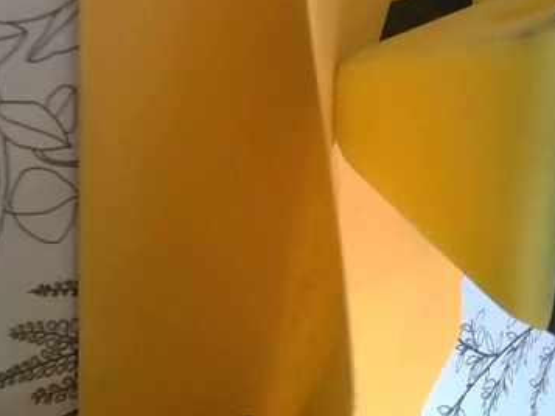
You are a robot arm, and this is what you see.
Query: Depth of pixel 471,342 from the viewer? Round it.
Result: 15 cm.
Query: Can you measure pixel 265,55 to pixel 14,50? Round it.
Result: 4 cm.
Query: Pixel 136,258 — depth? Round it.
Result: 8 cm.
